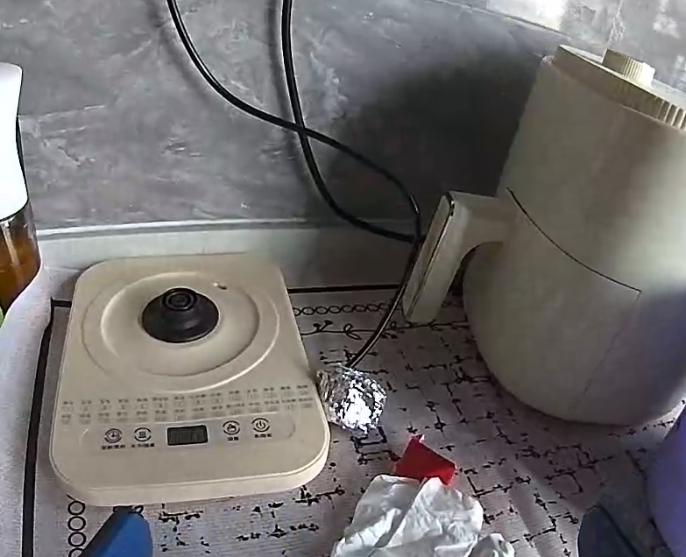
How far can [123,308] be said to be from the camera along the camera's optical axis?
15.03 inches

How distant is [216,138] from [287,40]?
0.10m

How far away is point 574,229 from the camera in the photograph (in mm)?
329

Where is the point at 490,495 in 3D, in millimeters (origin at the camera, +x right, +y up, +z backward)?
(98, -141, -327)

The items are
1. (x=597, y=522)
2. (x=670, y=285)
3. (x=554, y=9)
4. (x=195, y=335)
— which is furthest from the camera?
(x=554, y=9)

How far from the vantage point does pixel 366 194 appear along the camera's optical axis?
19.00 inches

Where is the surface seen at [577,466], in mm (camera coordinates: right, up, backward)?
(177, -136, -359)

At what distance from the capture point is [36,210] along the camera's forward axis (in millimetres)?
397

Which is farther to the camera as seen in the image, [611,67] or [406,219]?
[406,219]

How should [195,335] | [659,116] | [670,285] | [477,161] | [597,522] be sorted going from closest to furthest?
[597,522]
[659,116]
[670,285]
[195,335]
[477,161]

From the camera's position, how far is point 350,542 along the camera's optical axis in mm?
273

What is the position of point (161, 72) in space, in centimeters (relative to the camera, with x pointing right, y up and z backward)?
(-13.5, 15.8, -37.0)

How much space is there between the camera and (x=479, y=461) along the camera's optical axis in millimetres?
350

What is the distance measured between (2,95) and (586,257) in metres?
0.39

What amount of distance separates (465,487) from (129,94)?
37.3 cm

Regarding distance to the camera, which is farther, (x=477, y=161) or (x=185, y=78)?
(x=477, y=161)

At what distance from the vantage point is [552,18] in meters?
0.42

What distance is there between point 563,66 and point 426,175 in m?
0.18

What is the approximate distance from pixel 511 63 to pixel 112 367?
0.41m

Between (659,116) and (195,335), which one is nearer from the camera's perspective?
(659,116)

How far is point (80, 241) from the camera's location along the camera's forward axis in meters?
0.41

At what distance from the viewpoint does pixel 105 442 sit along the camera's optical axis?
0.28 m

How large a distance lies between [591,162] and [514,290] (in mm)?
117
